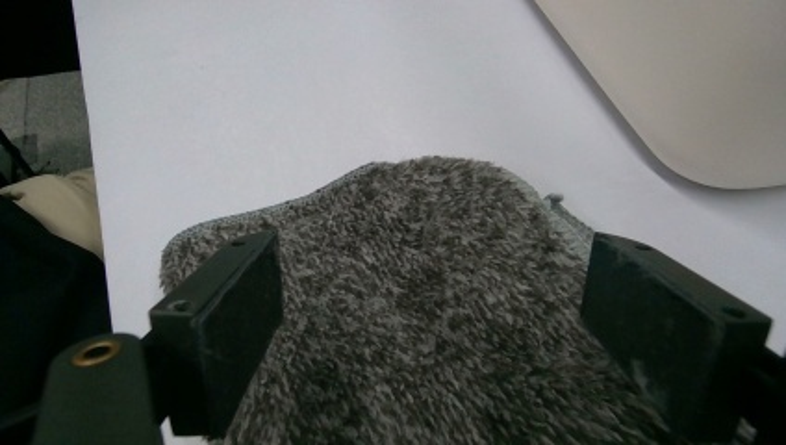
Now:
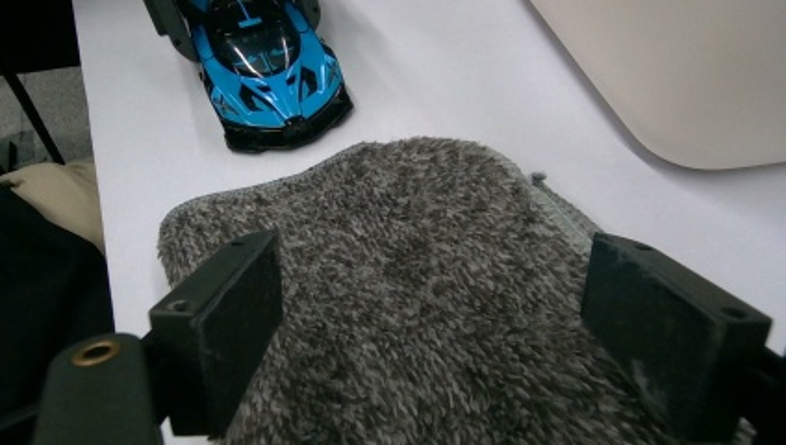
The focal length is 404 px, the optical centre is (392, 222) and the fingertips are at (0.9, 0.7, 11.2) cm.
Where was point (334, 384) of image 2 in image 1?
[347, 432]
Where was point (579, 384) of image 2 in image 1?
[609, 434]
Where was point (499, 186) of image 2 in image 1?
[516, 211]
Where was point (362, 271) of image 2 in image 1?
[373, 303]
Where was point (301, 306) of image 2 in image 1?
[310, 344]
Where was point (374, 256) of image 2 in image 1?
[386, 287]
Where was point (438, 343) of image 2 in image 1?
[456, 385]
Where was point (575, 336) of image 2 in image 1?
[602, 379]
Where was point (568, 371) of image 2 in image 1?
[596, 419]
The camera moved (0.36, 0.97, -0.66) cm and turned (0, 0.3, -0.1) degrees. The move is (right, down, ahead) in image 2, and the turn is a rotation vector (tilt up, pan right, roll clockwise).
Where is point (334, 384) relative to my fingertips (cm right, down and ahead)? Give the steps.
Match in image 1: (347, 432)
Lens distortion: small
With the camera's turn undone = (347, 432) rotated by (0, -0.3, 0.1) degrees = (344, 432)
Disparity in y = 432 - 384 = 48 px
Pixels from centre = 432 - 222 = 210 px
Depth = (focal length * move down - pixels from centre * move ahead) / disparity = (404 * 0.97 - 210 * (-0.66)) / 48 = (391.88 - (-138.6)) / 48 = 530.48 / 48 = 11.1 cm
Right of the camera = (x - centre x) * depth / focal length = (334 - 392) * 11.1 / 404 = -1.6 cm
Down from the camera = (y - centre y) * depth / focal length = (384 - 222) * 11.1 / 404 = 4.5 cm
Offset = (right, down, depth) - fingertips = (-1.6, 4.5, 11.1) - (0.9, 0.7, 11.2) = (-2.5, 3.8, -0.1) cm
Between the fingers? no
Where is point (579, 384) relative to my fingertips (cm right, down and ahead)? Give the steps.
Match in image 1: (609, 434)
Lens distortion: small
With the camera's turn undone = (609, 434) rotated by (0, -0.3, 0.1) degrees = (606, 434)
Disparity in y = 434 - 384 = 50 px
Pixels from centre = 434 - 222 = 212 px
Depth = (focal length * move down - pixels from centre * move ahead) / disparity = (404 * 0.97 - 212 * (-0.66)) / 50 = (391.88 - (-139.92)) / 50 = 531.8 / 50 = 10.6 cm
Right of the camera = (x - centre x) * depth / focal length = (579 - 392) * 10.6 / 404 = 4.9 cm
Down from the camera = (y - centre y) * depth / focal length = (384 - 222) * 10.6 / 404 = 4.3 cm
Offset = (right, down, depth) - fingertips = (4.9, 4.3, 10.6) - (0.9, 0.7, 11.2) = (4.0, 3.6, -0.6) cm
Between the fingers? no
